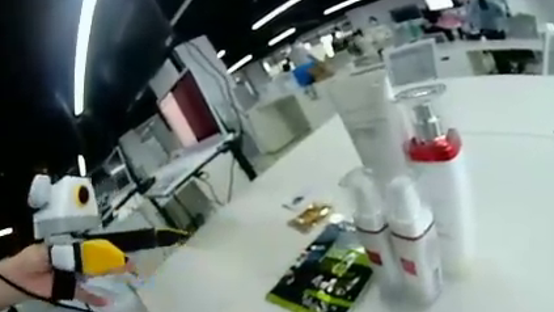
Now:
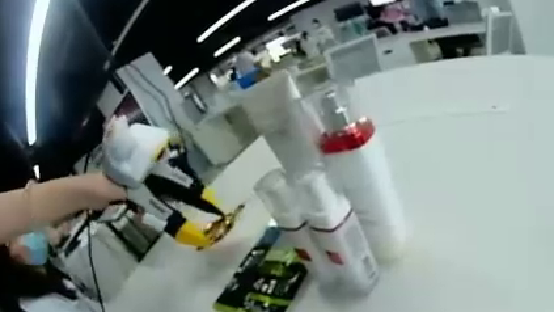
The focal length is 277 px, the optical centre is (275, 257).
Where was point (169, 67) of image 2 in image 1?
[223, 51]
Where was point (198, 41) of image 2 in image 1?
[253, 28]
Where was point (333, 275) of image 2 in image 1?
[401, 283]
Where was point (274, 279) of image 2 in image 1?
[334, 278]
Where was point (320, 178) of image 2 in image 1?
[410, 185]
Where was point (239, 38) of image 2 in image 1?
[294, 29]
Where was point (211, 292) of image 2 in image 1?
[263, 283]
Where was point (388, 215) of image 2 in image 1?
[462, 231]
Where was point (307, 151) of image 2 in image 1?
[394, 155]
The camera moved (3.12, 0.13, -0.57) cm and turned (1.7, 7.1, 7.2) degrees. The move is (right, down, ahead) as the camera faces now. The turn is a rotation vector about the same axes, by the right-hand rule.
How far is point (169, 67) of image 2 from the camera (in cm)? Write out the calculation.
Same point in image 1: (223, 51)
Lens distortion: too large to triangulate
Estimated depth ≈ 396.7 cm
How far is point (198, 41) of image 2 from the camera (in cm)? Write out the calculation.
Same point in image 1: (253, 28)
Lens distortion: too large to triangulate
Estimated depth ≈ 382.3 cm
